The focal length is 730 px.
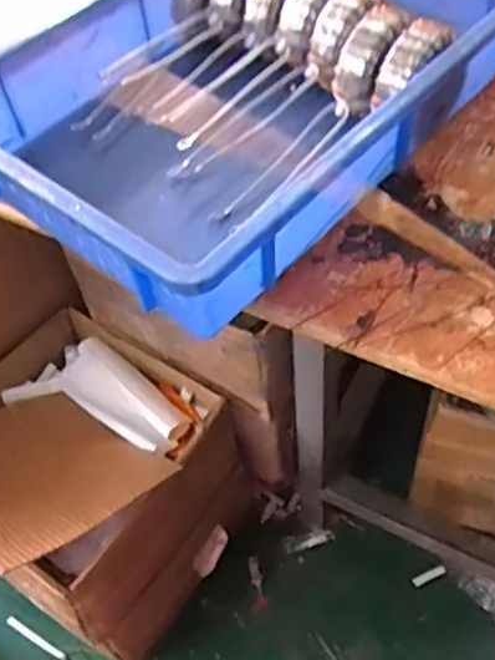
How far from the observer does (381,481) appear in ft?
3.446

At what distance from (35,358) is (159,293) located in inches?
25.16

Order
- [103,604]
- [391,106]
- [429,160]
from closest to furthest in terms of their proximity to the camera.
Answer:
[391,106] < [429,160] < [103,604]

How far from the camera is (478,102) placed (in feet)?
1.893

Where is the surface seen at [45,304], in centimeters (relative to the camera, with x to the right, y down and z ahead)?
(-29.2, -3.7, 104.0)

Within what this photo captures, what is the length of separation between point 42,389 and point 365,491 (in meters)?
0.486

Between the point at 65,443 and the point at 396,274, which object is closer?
the point at 396,274

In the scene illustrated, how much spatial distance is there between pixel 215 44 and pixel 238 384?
416 mm

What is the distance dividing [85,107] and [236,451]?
0.582 meters

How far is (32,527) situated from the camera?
820 mm

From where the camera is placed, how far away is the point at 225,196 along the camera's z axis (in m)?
0.532

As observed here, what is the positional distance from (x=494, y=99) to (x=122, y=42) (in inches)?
11.95

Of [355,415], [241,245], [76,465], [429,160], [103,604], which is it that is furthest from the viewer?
[355,415]

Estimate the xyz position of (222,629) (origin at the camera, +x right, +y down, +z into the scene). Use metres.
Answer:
(-0.039, 0.452, 1.100)

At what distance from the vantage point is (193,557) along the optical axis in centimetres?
103.9

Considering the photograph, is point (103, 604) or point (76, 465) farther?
point (76, 465)

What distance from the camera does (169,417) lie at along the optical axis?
1.004m

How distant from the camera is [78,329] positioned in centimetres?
104.9

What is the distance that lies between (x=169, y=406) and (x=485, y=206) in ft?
1.981

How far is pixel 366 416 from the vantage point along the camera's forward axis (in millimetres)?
1093

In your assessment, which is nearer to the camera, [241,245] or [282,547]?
[241,245]

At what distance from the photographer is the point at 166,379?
99.7 centimetres

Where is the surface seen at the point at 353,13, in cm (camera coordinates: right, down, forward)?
(7.8, -23.2, 53.2)
